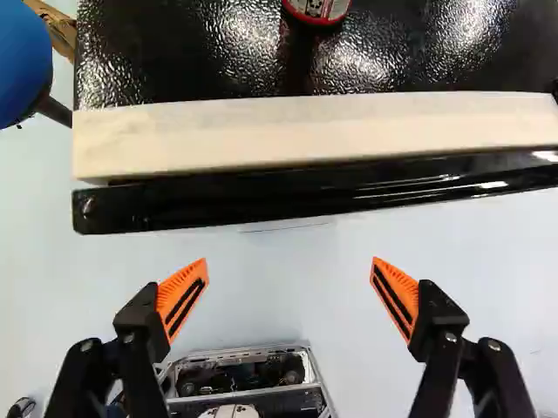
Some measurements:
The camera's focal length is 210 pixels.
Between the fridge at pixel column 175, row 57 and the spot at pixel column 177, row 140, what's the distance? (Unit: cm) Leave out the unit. 7.0
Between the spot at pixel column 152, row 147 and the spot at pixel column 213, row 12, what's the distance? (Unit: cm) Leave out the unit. 12.1
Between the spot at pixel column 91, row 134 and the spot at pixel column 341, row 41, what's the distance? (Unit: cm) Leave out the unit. 20.4
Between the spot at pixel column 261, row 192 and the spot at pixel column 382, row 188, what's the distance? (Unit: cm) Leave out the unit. 9.8
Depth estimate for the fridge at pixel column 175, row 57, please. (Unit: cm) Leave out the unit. 15.7
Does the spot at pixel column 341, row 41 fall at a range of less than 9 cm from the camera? No.
